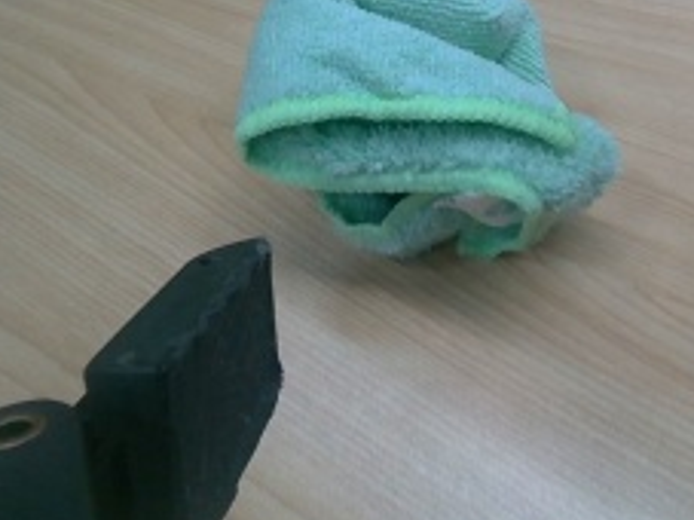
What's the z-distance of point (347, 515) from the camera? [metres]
0.169m
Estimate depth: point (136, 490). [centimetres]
7.2cm
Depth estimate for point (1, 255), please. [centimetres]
25.1cm
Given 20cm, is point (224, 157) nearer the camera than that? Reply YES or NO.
NO
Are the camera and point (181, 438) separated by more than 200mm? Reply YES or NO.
NO
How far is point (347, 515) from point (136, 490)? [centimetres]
10.7cm
